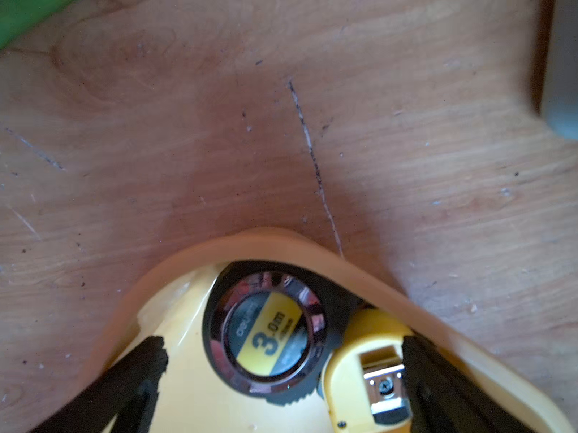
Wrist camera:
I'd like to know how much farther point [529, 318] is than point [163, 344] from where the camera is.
54 millimeters
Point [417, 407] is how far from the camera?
87 millimeters
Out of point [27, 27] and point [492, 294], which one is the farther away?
point [492, 294]
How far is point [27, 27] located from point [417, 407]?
226 millimeters
